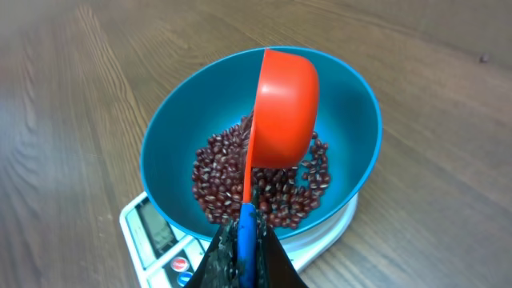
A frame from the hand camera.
1. The orange scoop at pixel 286,93 is fixed. To meet it, should the blue bowl at pixel 205,106 go farther from the camera or closer to the camera? Reply with one of those two words.
closer
2. Camera stays still; the white scale at pixel 166,250 moves. Right or left to be horizontally centred?
right
3. The orange scoop at pixel 286,93 doesn't move. Which way, right or left, does the blue bowl at pixel 205,106 need to travel in the image to reach it?
right
4. Moving the orange scoop at pixel 286,93 so it sits at the white scale at pixel 166,250: farther from the camera, or closer to the camera?
farther
